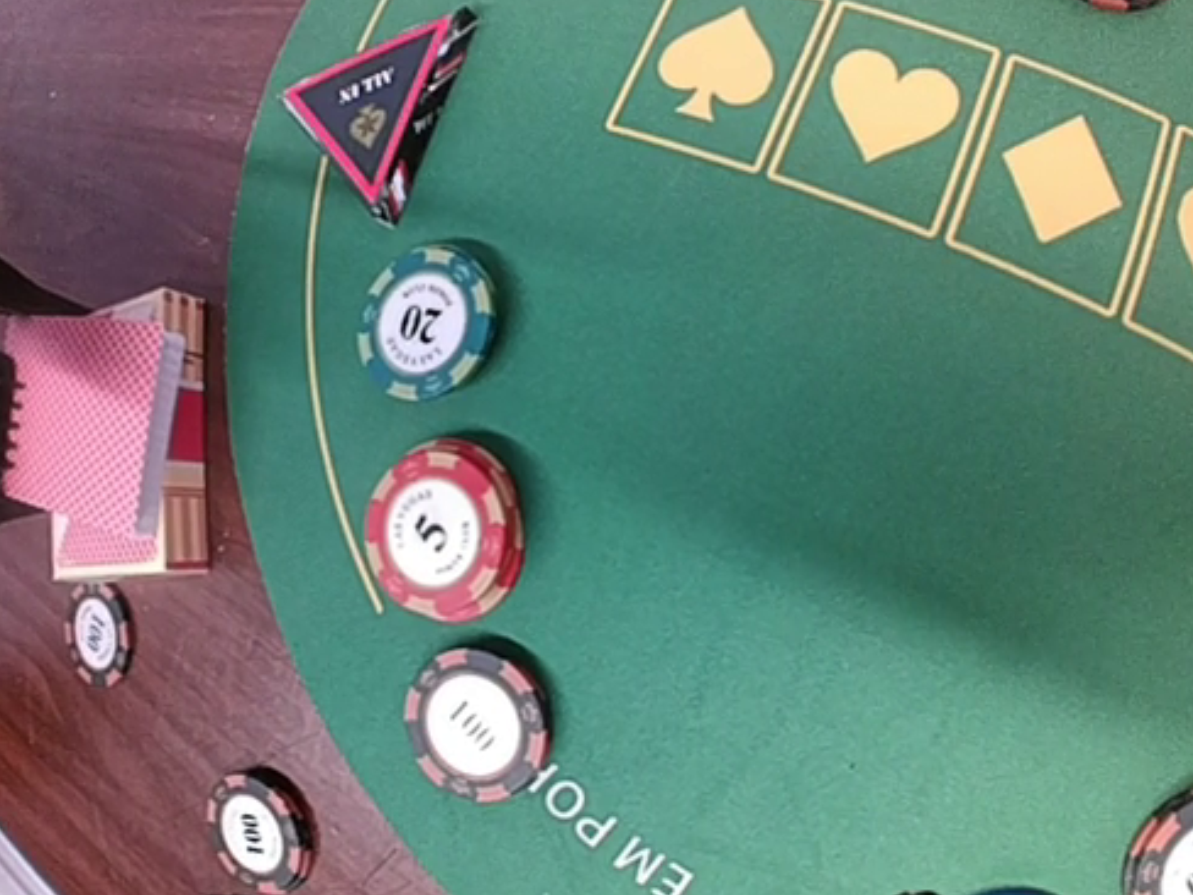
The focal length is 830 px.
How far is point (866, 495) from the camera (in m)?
0.17
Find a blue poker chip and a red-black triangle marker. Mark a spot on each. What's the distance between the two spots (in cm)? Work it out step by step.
Blue poker chip: at (429, 321), depth ≈ 20.6 cm
Red-black triangle marker: at (375, 108), depth ≈ 21.6 cm
Difference in the image plane ≈ 7.0 cm
Depth difference = 21.6 - 20.6 = 1.0 cm
Straight-line distance = √(difference in the image plane² + depth difference²) = √(7.0² + 1.0²) = 7.1 cm
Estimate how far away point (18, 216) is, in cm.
31.1
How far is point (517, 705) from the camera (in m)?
0.20
